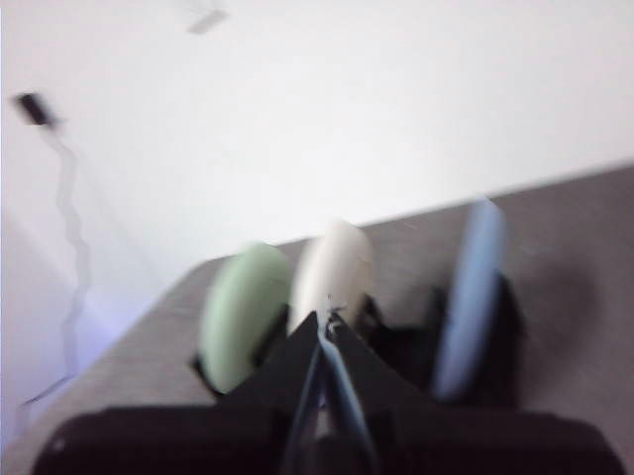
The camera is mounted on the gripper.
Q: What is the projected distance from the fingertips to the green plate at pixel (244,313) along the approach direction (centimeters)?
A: About 35.6 centimeters, forward only.
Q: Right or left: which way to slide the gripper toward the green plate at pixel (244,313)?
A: I'm going with left.
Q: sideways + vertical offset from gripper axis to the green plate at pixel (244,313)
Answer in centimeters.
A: Move the gripper 9.7 centimeters to the left and 21.1 centimeters down.
